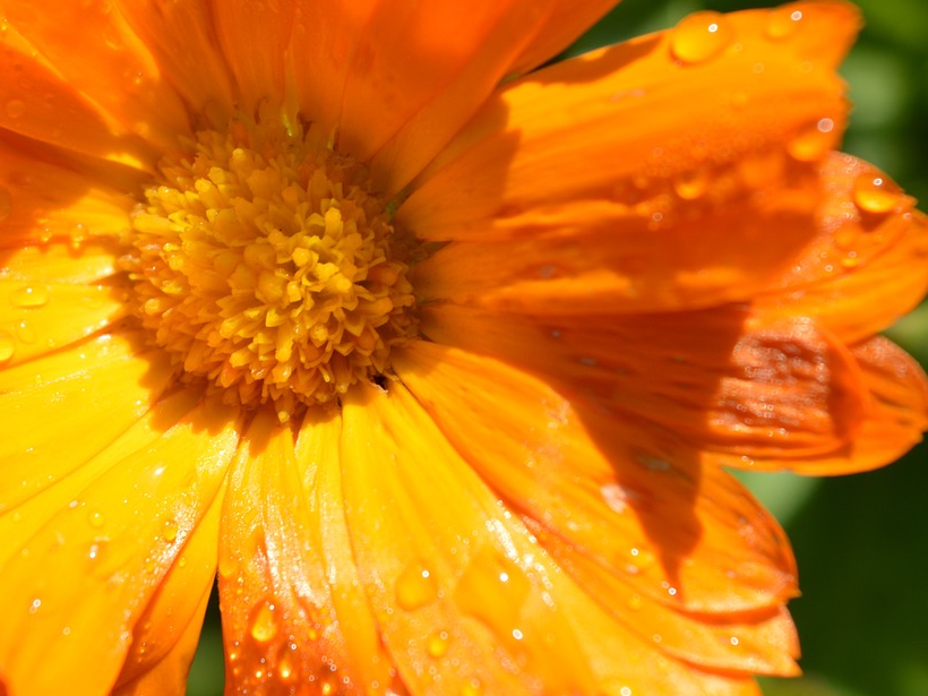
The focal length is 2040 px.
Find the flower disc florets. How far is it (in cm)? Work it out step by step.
Location: (269, 266)
Edges: (182, 153), (359, 379)
Size in the image = sqrt((359 - 182)^2 + (379 - 153)^2) = 287 px
Physical size ≈ 1.4 cm
Depth = focal length * physical size / size in the image = 2040 * 1.4 / 287 = 10.0 cm
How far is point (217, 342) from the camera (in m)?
0.102
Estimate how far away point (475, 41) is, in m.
0.087
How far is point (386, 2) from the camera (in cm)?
9.1
